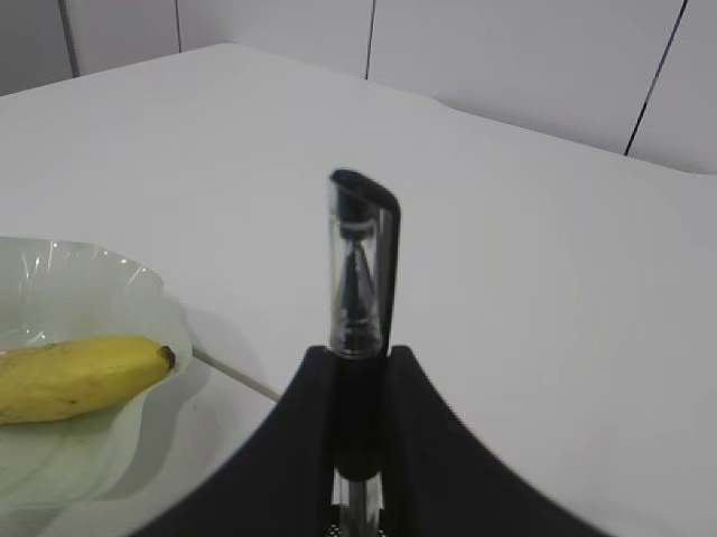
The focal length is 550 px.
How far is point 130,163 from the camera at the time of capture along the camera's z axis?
577 millimetres

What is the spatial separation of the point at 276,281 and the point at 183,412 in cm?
13.6

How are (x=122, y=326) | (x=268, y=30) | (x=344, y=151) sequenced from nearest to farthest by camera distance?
(x=122, y=326)
(x=344, y=151)
(x=268, y=30)

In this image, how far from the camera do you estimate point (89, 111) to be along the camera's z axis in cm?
68.5

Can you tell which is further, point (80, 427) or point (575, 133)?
point (575, 133)

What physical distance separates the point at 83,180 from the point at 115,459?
369 mm

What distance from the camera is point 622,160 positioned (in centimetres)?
69.1

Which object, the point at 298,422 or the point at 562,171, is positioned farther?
the point at 562,171

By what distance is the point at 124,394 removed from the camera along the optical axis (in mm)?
278

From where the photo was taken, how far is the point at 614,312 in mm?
433

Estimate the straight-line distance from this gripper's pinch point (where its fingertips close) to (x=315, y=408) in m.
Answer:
0.033

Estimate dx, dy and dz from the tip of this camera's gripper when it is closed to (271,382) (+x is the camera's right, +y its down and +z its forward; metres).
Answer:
(-0.054, 0.060, 0.225)

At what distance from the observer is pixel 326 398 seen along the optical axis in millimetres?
92

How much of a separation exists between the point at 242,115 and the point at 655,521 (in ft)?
2.010

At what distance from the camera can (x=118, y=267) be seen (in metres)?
0.347

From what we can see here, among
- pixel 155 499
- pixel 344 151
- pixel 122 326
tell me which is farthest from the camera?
pixel 344 151

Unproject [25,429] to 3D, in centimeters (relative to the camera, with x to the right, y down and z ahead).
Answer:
(-17.9, 9.8, 29.6)

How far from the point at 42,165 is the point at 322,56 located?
0.499m

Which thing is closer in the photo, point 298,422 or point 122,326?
point 298,422

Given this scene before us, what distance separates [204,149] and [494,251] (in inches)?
13.49

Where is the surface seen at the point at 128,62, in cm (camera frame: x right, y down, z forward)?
(-50.9, -40.6, 121.6)

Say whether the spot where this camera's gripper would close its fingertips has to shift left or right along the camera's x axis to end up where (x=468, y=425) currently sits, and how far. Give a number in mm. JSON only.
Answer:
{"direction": "right", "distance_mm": 66}

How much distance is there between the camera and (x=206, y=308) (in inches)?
15.70

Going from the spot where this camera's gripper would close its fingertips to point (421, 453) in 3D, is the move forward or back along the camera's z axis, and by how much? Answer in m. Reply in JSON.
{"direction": "back", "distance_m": 0.044}

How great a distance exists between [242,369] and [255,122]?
0.425 m

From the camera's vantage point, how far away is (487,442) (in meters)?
0.322

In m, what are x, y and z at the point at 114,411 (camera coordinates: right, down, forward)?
(-0.129, 0.087, 0.292)
